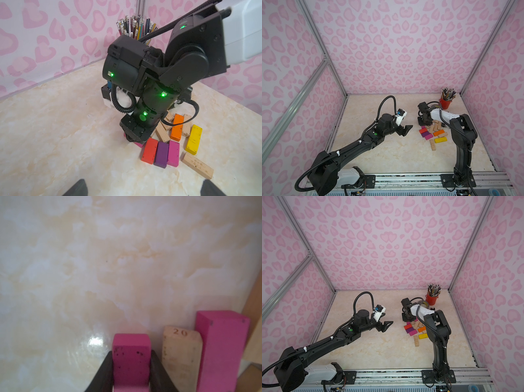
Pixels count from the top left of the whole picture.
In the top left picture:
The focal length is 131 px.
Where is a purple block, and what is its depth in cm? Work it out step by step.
Position in the image: (161, 154)
Opposite edges: (159, 166), (164, 142)
Apparent span = √((164 − 159)² + (166 − 142)²) = 25 px
Real span ≈ 6.0 cm
Distance from the camera = focal length × real span / apparent span = 131 × 6.0 / 25 = 31.4 cm
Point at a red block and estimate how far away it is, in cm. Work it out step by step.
Position in the image: (150, 150)
Opposite edges: (146, 162), (153, 139)
Apparent span = √((153 − 146)² + (162 − 139)²) = 24 px
Real span ≈ 6.1 cm
Distance from the camera = focal length × real span / apparent span = 131 × 6.1 / 24 = 33.3 cm
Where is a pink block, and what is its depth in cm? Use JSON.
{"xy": [173, 153], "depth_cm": 33.9}
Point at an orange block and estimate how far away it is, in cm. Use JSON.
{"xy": [177, 127], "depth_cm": 39.3}
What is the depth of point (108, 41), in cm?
60.5
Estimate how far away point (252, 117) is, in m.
0.501
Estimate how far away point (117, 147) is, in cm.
33.9
